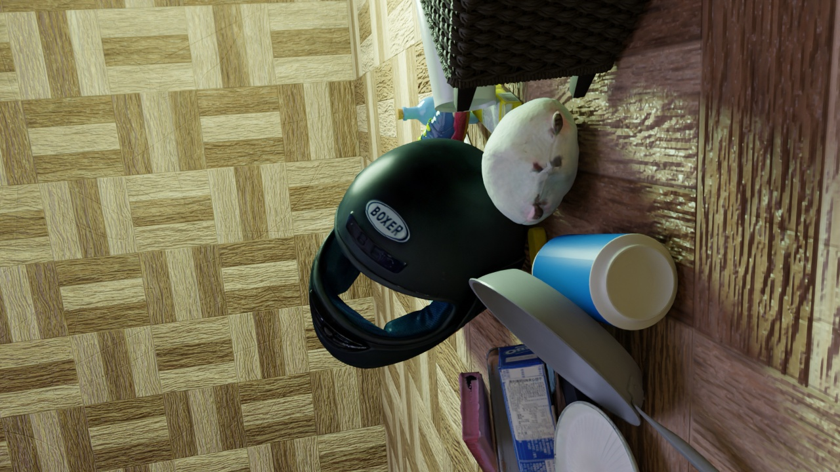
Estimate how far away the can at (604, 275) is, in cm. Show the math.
Edges: (532, 273), (677, 274)
Real size ≈ 13.3 cm
Size in the image = √((677 − 532)² + (274 − 273)²) = 145 px
Focal length ≈ 600 px
Depth = focal length × real size ÷ size in the image = 600 × 13.3 ÷ 145 = 55.0 cm
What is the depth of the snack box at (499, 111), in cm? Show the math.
Edges: (511, 92), (482, 123)
Real size ≈ 6.1 cm
Size in the image = √((511 − 482)² + (123 − 92)²) = 42 px
Depth = focal length × real size ÷ size in the image = 600 × 6.1 ÷ 42 = 87.1 cm
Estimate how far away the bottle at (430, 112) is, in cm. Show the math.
Edges: (398, 117), (475, 114)
Real size ≈ 12.3 cm
Size in the image = √((475 − 398)² + (117 − 114)²) = 77 px
Depth = focal length × real size ÷ size in the image = 600 × 12.3 ÷ 77 = 95.8 cm
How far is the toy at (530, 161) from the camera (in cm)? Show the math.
Edges: (532, 99), (532, 225)
Real size ≈ 14.1 cm
Size in the image = 225 − 99 = 126 px
Depth = focal length × real size ÷ size in the image = 600 × 14.1 ÷ 126 = 67.1 cm
